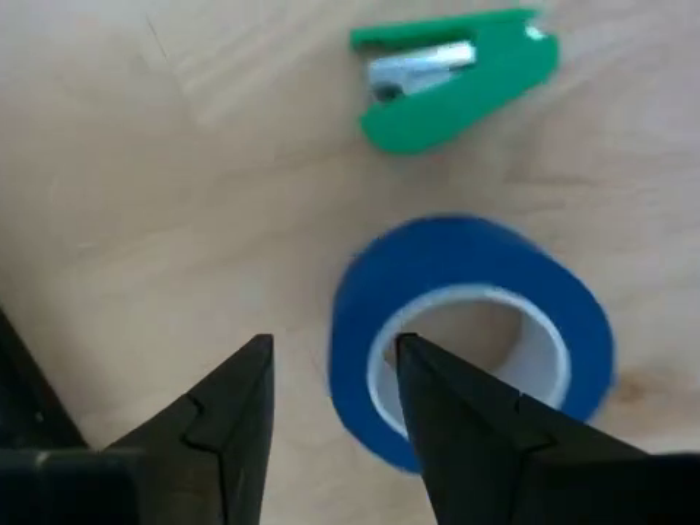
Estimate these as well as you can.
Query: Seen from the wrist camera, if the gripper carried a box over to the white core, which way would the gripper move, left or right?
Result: right
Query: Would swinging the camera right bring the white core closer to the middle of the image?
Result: yes
